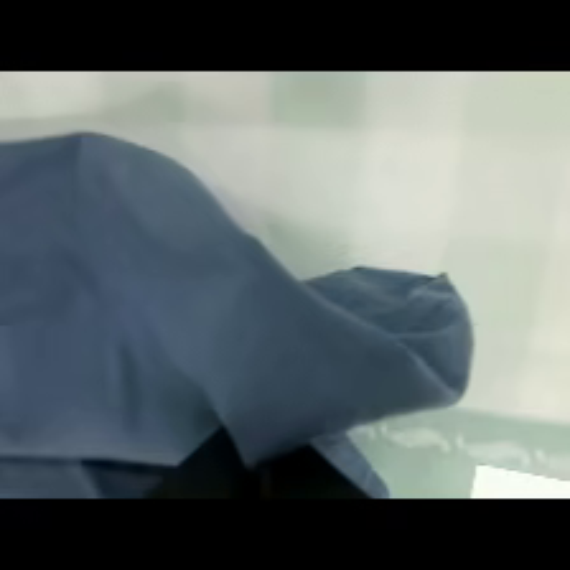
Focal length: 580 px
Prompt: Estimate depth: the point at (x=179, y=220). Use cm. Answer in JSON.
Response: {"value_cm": 26.0}

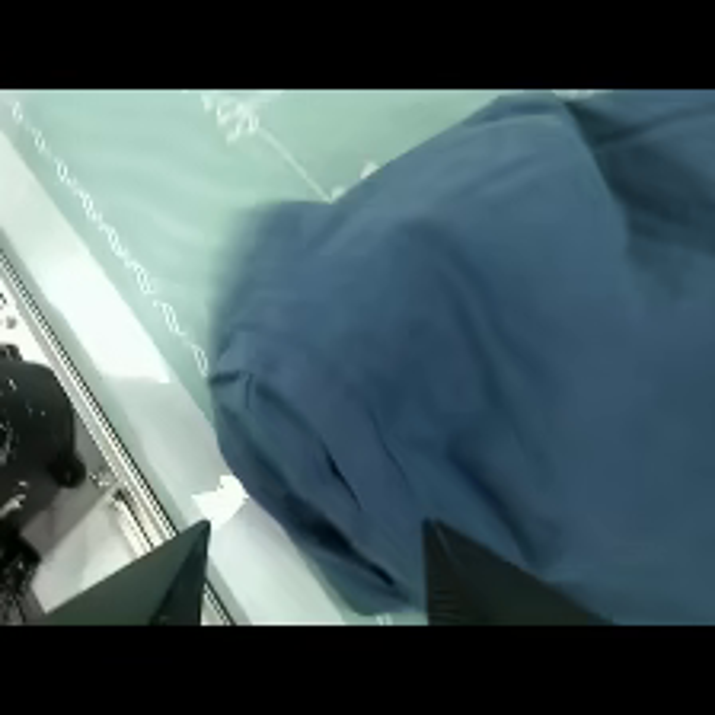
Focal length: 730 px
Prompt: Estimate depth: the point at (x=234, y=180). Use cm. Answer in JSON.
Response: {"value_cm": 42.3}

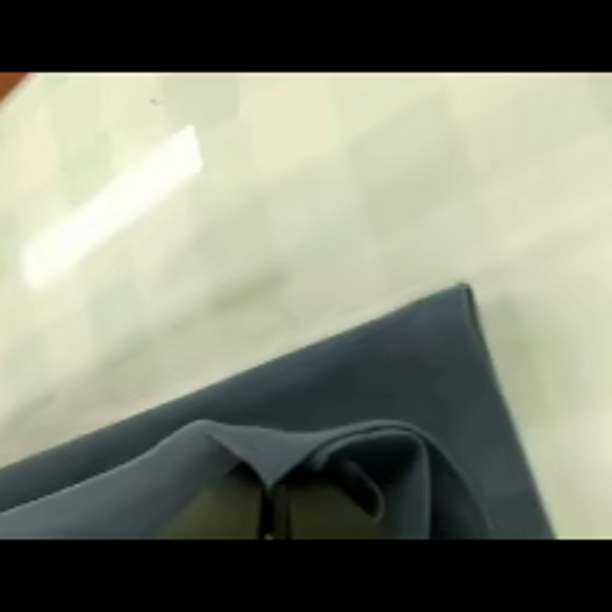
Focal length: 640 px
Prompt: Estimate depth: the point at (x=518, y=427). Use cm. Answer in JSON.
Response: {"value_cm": 20.1}

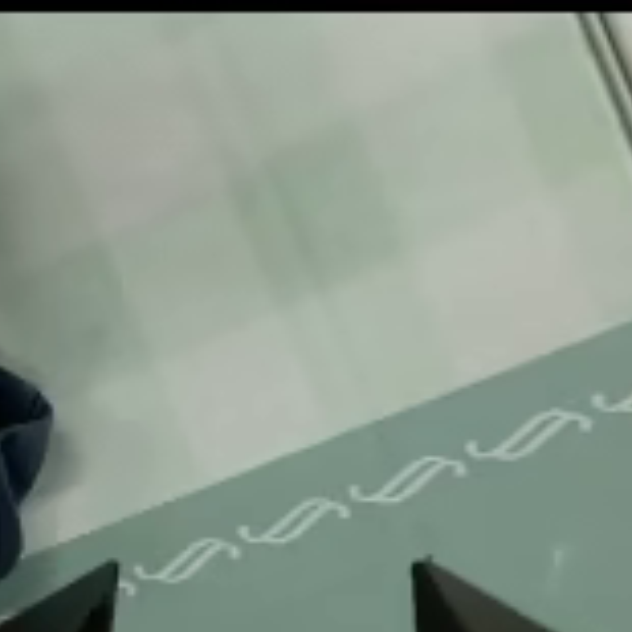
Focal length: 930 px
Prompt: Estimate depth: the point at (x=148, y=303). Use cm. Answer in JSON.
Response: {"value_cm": 28.1}

